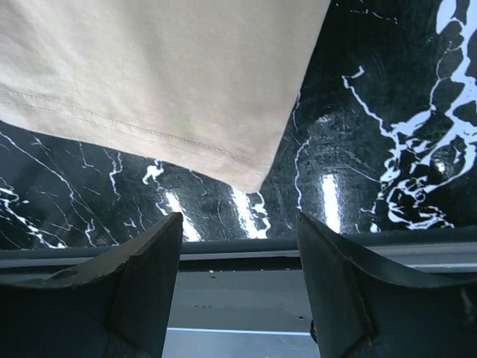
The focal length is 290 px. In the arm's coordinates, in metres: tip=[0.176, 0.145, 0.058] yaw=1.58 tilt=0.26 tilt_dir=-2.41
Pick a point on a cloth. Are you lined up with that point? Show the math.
Cloth: at (188, 83)
Going straight down, the gripper lands at: (251, 169)
Offset right in the image ≈ -0.036 m
Offset up in the image ≈ 0.051 m
Image right, in the arm's axes = (cos(yaw), sin(yaw)) = (cos(1.58), sin(1.58)) = (-0.009, 1.000)
Image up, in the arm's axes = (-sin(yaw), cos(yaw)) = (-1.000, -0.009)
Move = offset right × image right + offset up × image up = -0.036 × (-0.009, 1.000) + 0.051 × (-1.000, -0.009) = (-0.051, -0.036) m
Target = tip + move = (0.176, 0.145) + (-0.051, -0.036) = (0.125, 0.109) m
Distance to move = √((-0.051)² + (-0.036)²) = 0.062 m
Lined up (within 0.02 m)? 0.062 ≥ 0.02, so no
